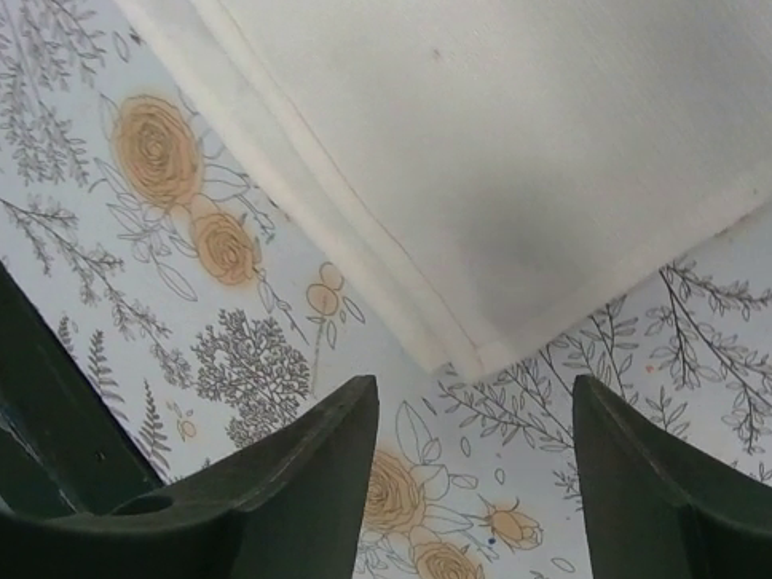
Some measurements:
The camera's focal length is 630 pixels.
Distance from the fingertips to the cloth at 504,115: 77mm.
